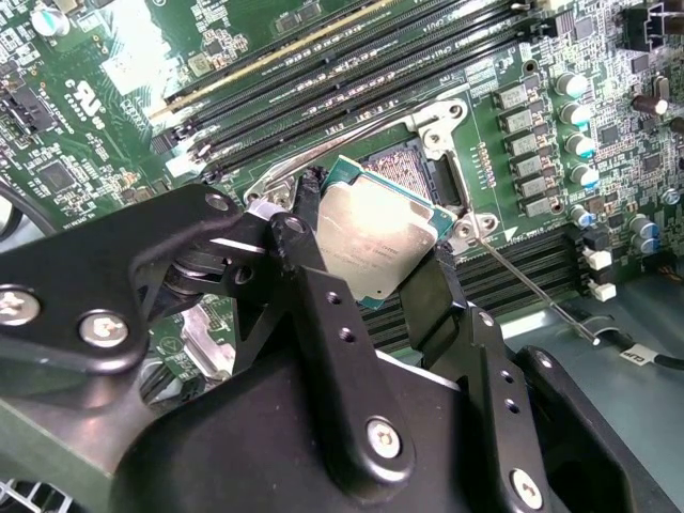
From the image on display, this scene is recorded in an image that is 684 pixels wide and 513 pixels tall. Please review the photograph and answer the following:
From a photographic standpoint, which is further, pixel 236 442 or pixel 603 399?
pixel 603 399

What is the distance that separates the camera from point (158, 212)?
92 millimetres

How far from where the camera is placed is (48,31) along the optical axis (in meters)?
0.148

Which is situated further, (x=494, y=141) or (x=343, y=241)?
(x=494, y=141)

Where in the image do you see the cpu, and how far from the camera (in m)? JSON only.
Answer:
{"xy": [376, 238], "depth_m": 0.144}

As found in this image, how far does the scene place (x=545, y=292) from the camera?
0.721 feet

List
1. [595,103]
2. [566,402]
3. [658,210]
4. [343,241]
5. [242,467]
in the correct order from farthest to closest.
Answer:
[658,210], [595,103], [343,241], [566,402], [242,467]

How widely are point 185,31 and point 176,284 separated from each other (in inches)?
4.17

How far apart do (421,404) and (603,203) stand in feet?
0.540

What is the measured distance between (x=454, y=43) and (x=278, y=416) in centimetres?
15.0

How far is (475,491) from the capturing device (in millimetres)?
69

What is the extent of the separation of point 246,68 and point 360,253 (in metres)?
0.085

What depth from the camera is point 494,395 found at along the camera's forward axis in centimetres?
8.5

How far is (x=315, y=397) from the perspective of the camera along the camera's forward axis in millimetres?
71

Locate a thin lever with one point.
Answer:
(537, 290)

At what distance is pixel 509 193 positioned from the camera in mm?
192

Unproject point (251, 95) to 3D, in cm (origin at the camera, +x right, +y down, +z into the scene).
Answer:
(-3.5, -6.3, 16.7)

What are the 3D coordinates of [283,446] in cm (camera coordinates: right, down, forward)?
(-0.8, 2.8, 6.2)

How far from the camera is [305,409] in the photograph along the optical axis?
69 mm
